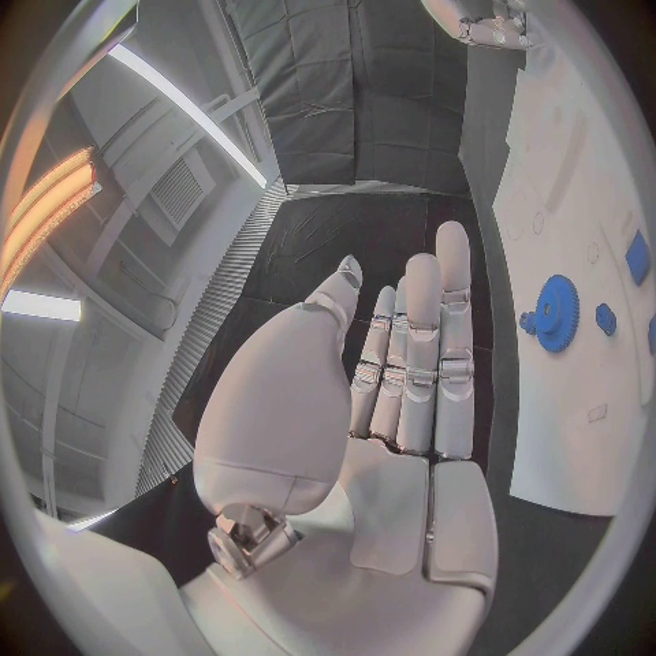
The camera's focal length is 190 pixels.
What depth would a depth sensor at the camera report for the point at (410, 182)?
It's roughly 40.6 inches from the lens.

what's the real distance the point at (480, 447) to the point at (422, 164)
About 48.6 inches, straight-line.

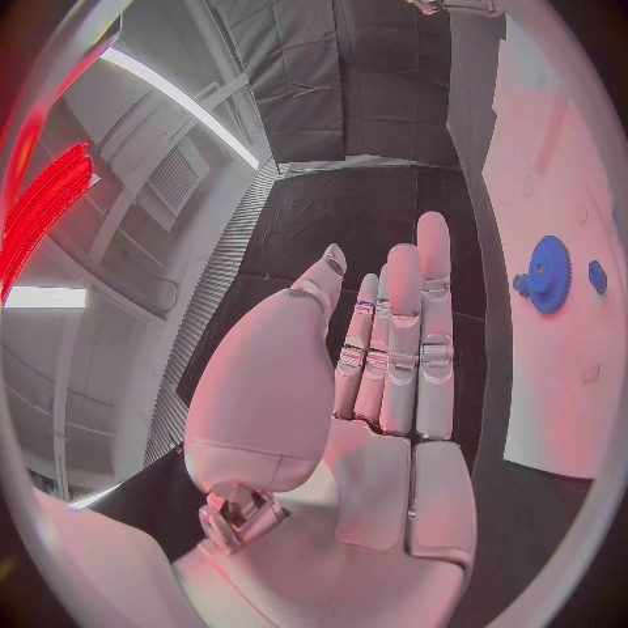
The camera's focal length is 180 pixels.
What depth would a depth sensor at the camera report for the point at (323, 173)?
It's roughly 45.7 inches from the lens.

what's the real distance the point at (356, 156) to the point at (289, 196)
About 21.9 inches, straight-line.

